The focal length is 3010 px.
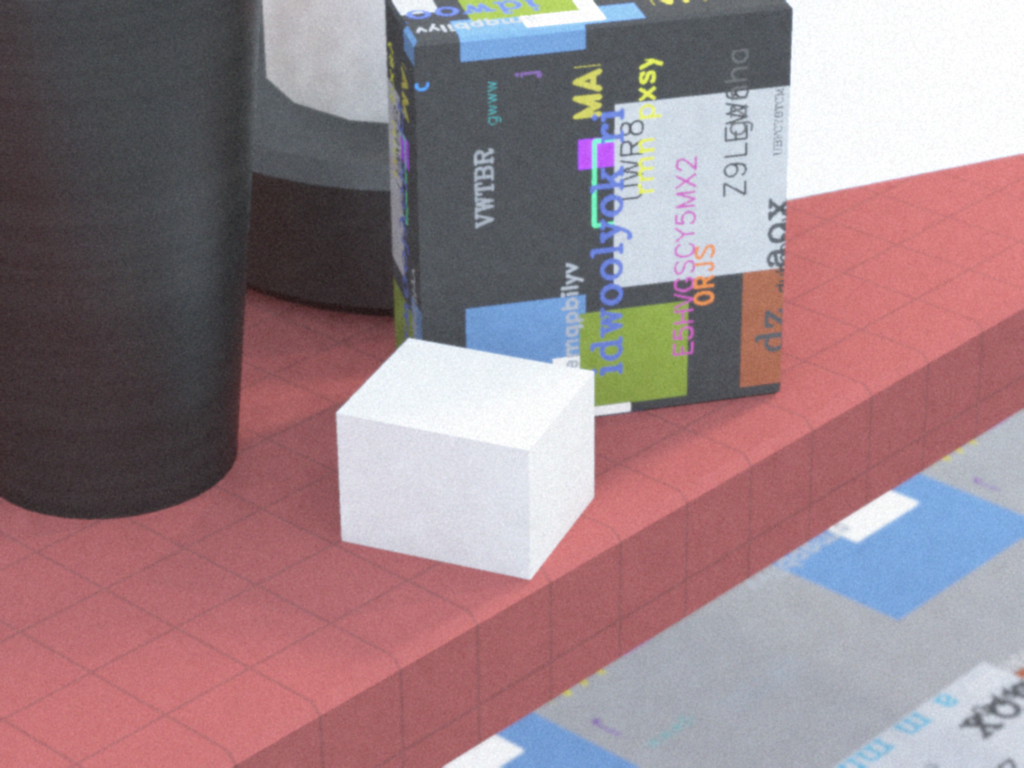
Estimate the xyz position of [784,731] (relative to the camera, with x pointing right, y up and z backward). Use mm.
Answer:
(165, -210, -1824)

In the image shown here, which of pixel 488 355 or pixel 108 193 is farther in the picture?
pixel 488 355

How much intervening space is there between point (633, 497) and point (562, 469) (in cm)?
2.5

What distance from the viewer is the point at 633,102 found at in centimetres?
56.7

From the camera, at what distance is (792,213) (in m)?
0.68

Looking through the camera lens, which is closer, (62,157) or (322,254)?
(62,157)

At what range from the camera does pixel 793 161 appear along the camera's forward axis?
707mm

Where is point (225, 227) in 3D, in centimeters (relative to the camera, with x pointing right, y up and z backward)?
(-5.2, 2.8, -54.8)

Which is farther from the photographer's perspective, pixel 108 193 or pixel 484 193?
pixel 484 193

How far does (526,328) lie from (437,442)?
0.05 meters

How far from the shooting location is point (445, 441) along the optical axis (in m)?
0.54

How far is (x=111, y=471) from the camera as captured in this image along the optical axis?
0.56 meters

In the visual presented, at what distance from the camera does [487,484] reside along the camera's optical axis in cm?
53.8

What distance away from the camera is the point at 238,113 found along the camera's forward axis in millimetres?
539

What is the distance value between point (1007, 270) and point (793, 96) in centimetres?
10.6

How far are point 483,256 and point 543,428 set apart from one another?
5.0 cm

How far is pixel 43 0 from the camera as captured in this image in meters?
0.51
